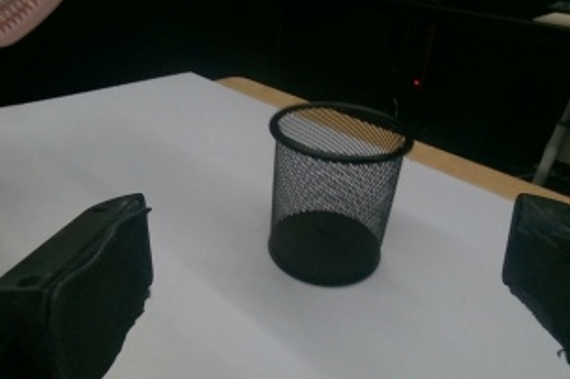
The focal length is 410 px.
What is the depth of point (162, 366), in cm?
21.3
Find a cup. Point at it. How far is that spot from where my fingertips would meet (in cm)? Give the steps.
Where the fingertips would meet: at (325, 207), depth ≈ 11.2 cm
Cup: at (338, 203), depth ≈ 24.1 cm
Ahead = object depth - fingertip depth = 24.1 - 11.2 = 12.9 cm
Right of the fingertips ≈ 1.8 cm
Down from the fingertips ≈ 0.5 cm
Distance = √(ahead² + right² + down²) = √(12.9² + 1.8² + 0.5²) = 13.0 cm
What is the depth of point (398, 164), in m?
0.24
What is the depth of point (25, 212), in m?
0.31
